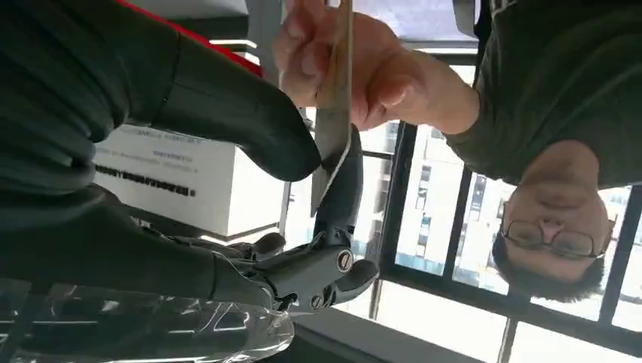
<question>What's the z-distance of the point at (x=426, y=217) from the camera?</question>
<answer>roughly 338.3 cm</answer>
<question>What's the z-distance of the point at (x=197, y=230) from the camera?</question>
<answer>roughly 320.3 cm</answer>
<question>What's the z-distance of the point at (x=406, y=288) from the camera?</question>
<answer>roughly 344.2 cm</answer>
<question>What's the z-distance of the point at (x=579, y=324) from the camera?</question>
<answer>roughly 280.7 cm</answer>
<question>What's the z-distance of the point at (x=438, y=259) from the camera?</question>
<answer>roughly 334.2 cm</answer>
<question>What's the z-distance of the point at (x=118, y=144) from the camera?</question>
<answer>roughly 359.2 cm</answer>
